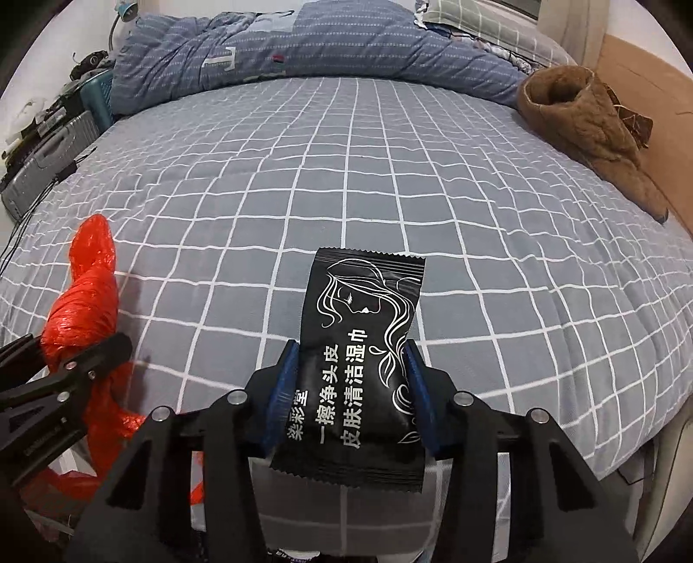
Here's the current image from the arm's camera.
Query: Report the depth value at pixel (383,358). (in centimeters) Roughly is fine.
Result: 10 cm
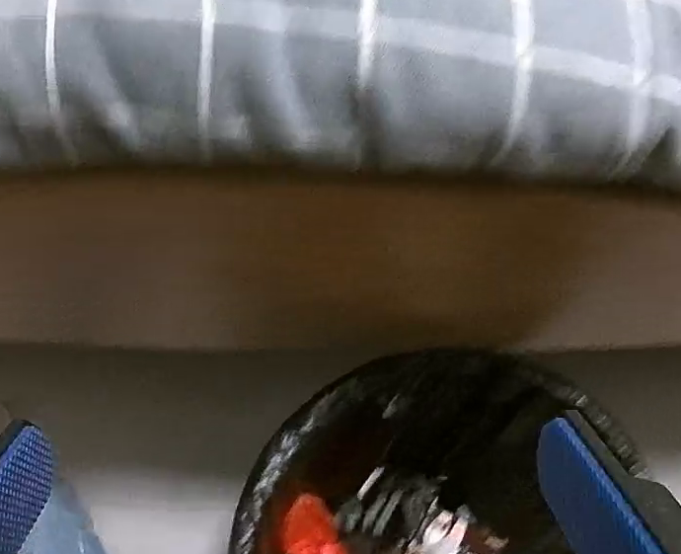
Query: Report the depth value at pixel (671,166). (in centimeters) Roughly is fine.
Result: 20 cm
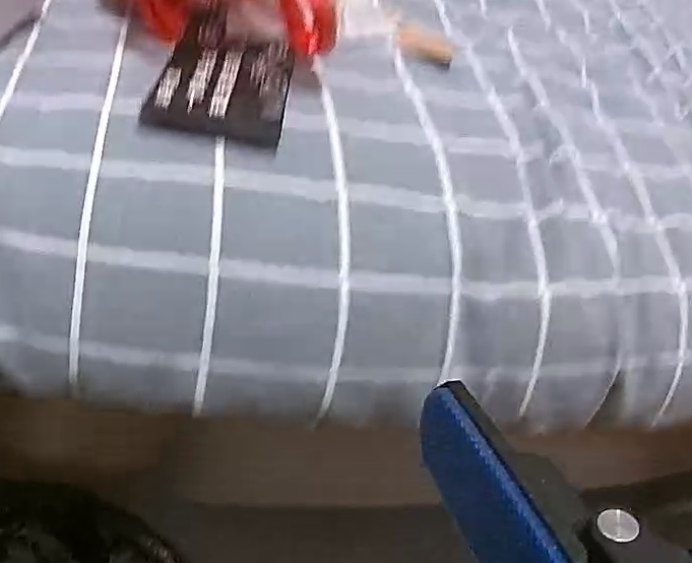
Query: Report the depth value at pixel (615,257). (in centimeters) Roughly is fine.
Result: 29 cm
